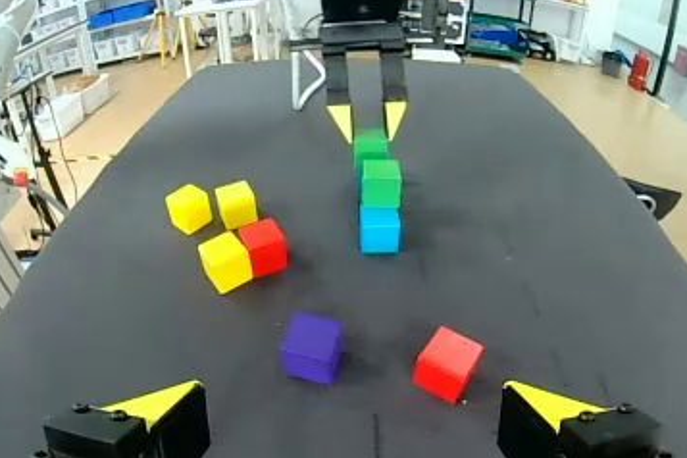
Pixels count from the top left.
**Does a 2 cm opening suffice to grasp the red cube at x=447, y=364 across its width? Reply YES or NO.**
NO

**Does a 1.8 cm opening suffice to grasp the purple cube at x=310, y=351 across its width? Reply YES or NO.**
NO

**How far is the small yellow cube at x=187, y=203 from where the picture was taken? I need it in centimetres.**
Its depth is about 33.8 cm.

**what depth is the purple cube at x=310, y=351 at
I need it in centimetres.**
Depth: 22.7 cm.

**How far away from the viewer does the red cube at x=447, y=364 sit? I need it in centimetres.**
Close to 22.0 cm.

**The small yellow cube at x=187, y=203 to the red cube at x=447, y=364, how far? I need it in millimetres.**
approx 260 mm

